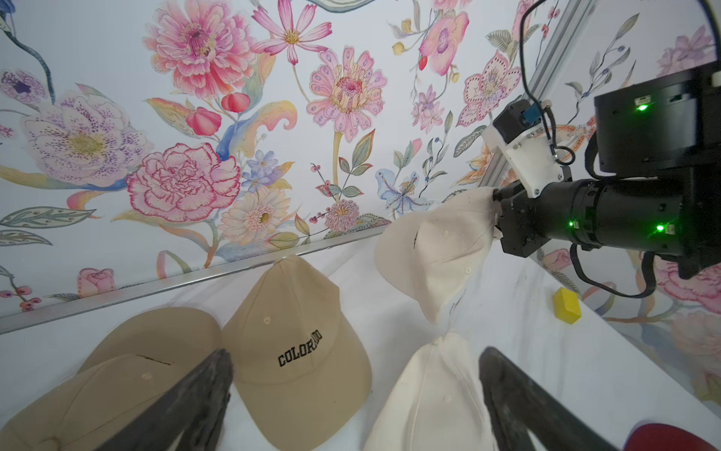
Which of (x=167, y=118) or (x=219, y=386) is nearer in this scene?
(x=219, y=386)

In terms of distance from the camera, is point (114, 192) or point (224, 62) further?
point (114, 192)

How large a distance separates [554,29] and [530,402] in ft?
2.483

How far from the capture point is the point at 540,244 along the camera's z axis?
10.86 inches

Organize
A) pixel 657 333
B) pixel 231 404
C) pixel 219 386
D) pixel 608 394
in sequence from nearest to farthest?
pixel 219 386, pixel 231 404, pixel 608 394, pixel 657 333

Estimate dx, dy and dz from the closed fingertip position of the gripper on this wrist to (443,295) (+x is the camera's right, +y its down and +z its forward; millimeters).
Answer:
(107, 37, 219)

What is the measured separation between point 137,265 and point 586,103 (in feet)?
3.077

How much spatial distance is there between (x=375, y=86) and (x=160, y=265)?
0.487 meters

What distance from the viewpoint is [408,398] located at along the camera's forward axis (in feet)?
1.016

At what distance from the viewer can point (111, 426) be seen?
0.220 metres

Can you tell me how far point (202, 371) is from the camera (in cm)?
8.1

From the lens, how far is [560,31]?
55.2cm

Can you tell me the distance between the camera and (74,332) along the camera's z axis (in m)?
0.362

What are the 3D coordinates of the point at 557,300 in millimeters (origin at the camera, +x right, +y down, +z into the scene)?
(418, 158, 526)

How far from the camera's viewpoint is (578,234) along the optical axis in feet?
0.762

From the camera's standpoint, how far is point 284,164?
1.500 ft

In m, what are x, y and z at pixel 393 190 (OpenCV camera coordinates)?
(0.092, -0.070, 0.639)

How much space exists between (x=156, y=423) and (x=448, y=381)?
307 mm

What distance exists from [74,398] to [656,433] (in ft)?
2.349

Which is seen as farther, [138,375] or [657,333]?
[657,333]

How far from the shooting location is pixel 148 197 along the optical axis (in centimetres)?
38.2

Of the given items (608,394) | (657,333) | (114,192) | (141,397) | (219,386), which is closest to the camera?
(219,386)

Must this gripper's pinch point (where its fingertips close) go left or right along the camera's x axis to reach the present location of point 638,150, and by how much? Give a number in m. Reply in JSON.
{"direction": "right", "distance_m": 0.200}

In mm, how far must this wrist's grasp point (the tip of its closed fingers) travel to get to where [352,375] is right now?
312

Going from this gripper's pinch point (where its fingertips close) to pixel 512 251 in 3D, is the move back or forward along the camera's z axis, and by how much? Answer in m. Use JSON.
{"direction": "forward", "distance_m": 0.180}

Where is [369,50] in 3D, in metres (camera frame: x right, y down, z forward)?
(0.020, -0.261, 0.417)

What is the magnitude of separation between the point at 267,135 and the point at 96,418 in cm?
36.0
